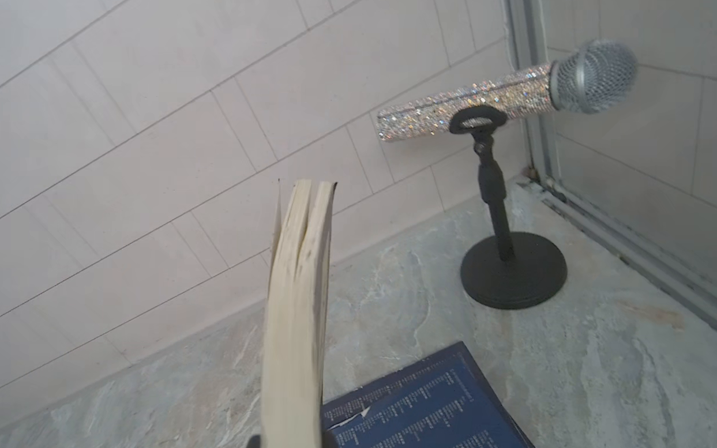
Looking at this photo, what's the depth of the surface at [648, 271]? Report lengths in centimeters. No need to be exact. 48 cm or so.
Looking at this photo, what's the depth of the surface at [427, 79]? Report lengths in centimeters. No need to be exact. 59 cm or so.
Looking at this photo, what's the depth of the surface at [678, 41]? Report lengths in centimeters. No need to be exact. 35 cm or so.
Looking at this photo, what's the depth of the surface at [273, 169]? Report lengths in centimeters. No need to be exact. 58 cm or so.
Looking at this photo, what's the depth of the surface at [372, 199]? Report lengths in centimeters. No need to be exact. 66 cm or so.
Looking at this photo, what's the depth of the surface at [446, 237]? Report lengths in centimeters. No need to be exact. 62 cm or so.
